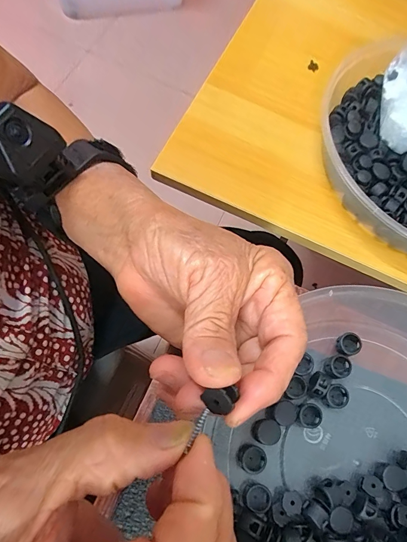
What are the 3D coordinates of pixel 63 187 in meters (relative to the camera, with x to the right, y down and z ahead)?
(-0.083, -0.046, 0.220)

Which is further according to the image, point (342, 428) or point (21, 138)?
point (342, 428)

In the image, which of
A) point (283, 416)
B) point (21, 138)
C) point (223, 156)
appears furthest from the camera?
point (223, 156)

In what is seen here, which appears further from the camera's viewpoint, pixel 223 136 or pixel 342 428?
pixel 223 136

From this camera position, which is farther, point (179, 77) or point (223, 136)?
point (179, 77)

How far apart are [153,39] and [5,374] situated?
1.264 m

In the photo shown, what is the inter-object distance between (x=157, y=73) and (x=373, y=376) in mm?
1194

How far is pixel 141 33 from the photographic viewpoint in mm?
1242

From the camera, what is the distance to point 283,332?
0.457 feet

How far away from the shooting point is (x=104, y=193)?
201 mm

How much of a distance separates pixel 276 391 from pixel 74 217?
16.1 cm

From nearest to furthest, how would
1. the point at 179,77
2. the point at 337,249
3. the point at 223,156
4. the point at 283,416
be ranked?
the point at 283,416
the point at 337,249
the point at 223,156
the point at 179,77

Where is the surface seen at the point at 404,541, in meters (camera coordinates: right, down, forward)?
(0.127, 0.171, 0.172)

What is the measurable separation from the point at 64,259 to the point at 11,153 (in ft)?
0.542

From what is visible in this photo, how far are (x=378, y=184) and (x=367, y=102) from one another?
96mm

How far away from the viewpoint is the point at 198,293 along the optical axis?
0.479 ft

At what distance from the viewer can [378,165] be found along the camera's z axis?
319mm

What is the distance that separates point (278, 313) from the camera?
145mm

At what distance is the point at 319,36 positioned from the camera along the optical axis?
419 mm

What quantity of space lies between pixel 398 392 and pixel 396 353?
3.1 cm

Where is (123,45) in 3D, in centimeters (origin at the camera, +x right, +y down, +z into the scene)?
(-23.9, -67.2, 121.1)

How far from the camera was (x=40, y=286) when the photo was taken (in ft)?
0.963

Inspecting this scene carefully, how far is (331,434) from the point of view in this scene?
21.4 centimetres
